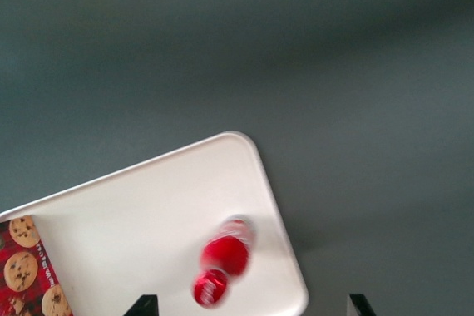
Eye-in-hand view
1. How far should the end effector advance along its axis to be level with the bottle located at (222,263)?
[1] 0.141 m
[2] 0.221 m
1
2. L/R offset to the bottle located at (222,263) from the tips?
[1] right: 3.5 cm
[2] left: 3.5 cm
2
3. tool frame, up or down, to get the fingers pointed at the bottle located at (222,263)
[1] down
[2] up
1
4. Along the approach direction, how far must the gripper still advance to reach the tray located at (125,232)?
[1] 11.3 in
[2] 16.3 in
1
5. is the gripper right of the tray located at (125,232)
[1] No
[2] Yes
2
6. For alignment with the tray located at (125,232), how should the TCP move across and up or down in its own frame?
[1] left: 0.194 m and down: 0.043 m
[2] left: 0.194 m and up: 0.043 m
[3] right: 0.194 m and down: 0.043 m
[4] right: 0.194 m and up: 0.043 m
1
